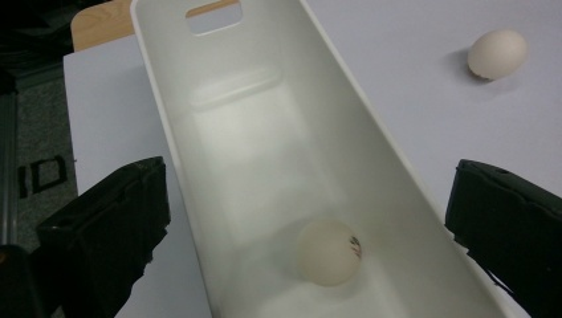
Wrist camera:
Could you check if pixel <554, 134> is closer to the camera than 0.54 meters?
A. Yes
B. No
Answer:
A
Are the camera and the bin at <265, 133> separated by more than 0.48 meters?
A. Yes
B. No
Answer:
B
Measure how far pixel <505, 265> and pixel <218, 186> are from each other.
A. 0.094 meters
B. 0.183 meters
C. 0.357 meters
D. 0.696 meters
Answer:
B
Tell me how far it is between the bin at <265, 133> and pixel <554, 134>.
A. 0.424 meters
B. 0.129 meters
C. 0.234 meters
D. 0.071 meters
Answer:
C
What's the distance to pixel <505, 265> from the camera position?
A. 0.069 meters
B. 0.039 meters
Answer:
A
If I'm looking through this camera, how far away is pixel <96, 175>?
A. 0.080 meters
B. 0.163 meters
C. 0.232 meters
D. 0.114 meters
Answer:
C
